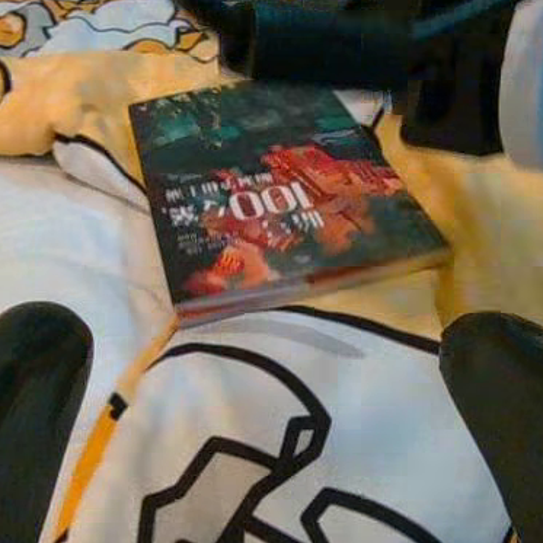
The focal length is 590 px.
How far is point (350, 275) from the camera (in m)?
0.287
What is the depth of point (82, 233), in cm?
35.5
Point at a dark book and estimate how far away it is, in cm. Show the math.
Location: (286, 195)
Edges: (152, 215), (386, 160)
Span in pixels = √((386 − 152)² + (215 − 160)²) = 240 px
Actual span ≈ 13.9 cm
Distance from the camera = focal length × actual span / span in pixels = 590 × 13.9 / 240 = 34.2 cm
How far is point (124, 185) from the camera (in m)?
0.367
